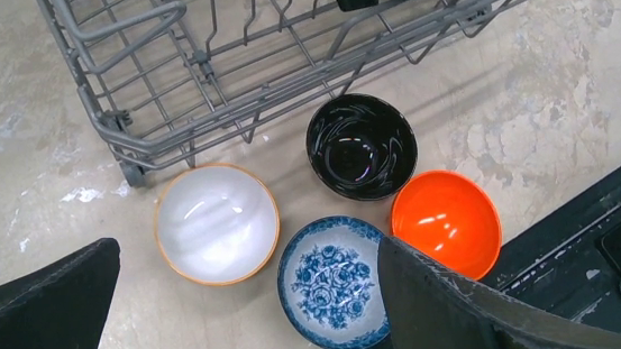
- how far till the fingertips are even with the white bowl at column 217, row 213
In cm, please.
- approximately 18.1 centimeters
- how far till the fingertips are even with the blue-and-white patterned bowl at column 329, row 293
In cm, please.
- approximately 12.0 centimeters
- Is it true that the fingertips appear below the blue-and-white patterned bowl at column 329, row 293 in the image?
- no
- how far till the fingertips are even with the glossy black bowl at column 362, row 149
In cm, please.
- approximately 25.5 centimeters
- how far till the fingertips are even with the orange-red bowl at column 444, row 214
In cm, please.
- approximately 19.0 centimeters
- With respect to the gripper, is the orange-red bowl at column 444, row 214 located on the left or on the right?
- right
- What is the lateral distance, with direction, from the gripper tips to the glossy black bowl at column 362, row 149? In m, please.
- right by 0.108 meters
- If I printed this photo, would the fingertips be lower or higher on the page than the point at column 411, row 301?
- higher
